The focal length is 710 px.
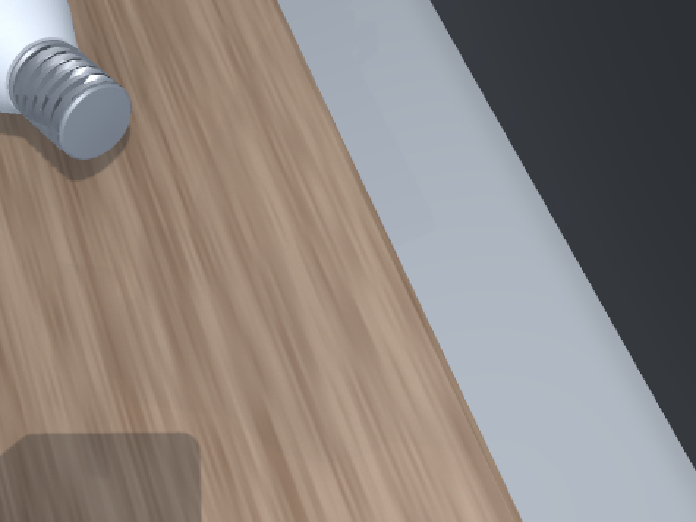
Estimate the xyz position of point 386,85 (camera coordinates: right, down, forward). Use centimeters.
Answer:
(6.4, -30.6, 126.2)

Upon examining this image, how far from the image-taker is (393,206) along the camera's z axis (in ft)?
3.91

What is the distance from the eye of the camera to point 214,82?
231 millimetres

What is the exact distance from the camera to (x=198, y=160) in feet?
0.73

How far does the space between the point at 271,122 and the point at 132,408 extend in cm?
9.7

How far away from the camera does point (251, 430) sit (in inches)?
7.65

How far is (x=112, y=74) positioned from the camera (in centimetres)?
23.8

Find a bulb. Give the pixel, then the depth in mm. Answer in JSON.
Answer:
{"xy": [2, 43], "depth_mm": 195}

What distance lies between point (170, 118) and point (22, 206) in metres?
0.06

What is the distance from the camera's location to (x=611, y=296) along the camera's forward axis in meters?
1.04

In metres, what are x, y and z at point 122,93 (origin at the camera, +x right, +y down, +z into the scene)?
(-0.065, -0.048, 0.200)

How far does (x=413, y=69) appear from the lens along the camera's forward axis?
4.146ft

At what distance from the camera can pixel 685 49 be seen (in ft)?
1.99
